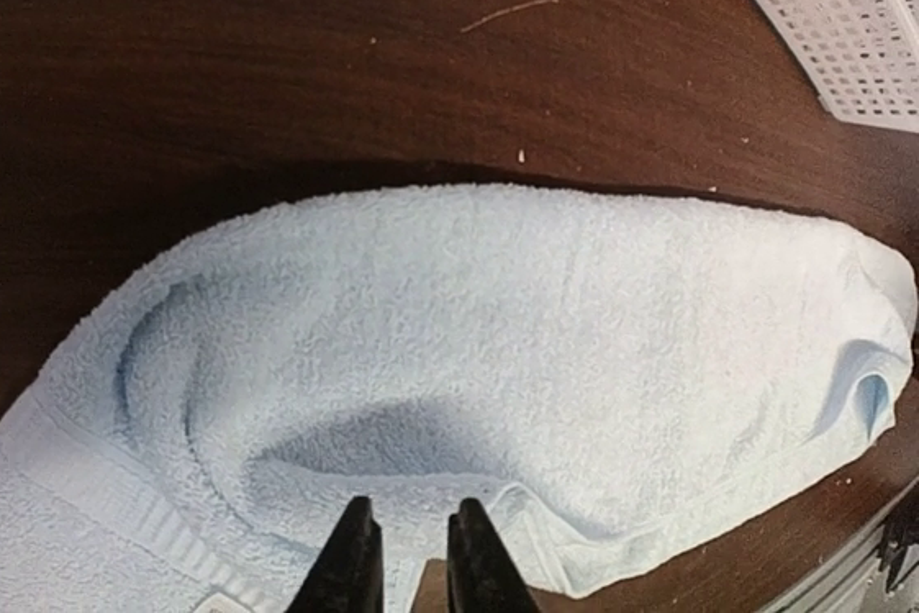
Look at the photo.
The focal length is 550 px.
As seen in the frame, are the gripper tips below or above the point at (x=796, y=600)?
above
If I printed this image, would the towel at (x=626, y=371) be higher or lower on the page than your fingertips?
higher
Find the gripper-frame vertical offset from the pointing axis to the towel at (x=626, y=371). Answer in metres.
down 0.054
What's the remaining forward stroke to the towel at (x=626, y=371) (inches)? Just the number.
4.4
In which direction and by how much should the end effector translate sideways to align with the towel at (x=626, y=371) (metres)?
right 0.090
